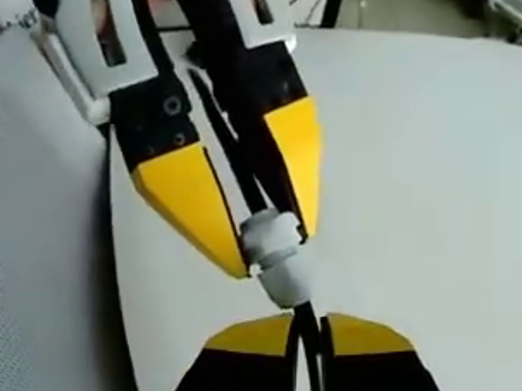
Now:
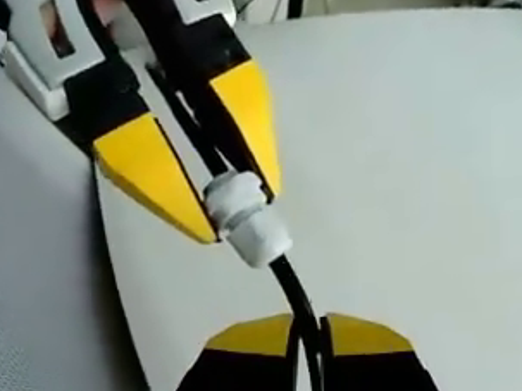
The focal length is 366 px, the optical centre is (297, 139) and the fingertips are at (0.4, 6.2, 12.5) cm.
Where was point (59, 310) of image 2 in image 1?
[55, 296]
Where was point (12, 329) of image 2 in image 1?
[6, 312]
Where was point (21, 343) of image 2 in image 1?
[13, 327]
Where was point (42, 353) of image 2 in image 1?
[32, 340]
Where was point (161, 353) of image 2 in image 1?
[155, 353]
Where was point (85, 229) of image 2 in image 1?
[91, 213]
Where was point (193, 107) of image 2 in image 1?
[237, 129]
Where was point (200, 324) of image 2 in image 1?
[199, 329]
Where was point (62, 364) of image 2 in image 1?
[52, 353]
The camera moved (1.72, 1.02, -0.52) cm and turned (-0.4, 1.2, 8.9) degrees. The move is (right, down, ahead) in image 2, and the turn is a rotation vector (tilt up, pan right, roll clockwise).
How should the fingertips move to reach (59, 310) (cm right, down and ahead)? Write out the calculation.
Match in image 1: (55, 296)
Lens distortion: too large to triangulate
Depth ≈ 21.8 cm
Right of the camera ≈ -18.6 cm
Down from the camera ≈ 13.4 cm
Offset = (right, down, depth) - fingertips = (-18.6, 13.4, 21.8) - (0.4, 6.2, 12.5) = (-19.0, 7.2, 9.3) cm
Is that point where the fingertips would close? no
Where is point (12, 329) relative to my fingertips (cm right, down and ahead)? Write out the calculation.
Match in image 1: (6, 312)
Lens distortion: too large to triangulate
Depth ≈ 16.4 cm
Right of the camera ≈ -19.1 cm
Down from the camera ≈ 12.8 cm
Offset = (right, down, depth) - fingertips = (-19.1, 12.8, 16.4) - (0.4, 6.2, 12.5) = (-19.5, 6.6, 3.9) cm
Is that point where the fingertips would close? no
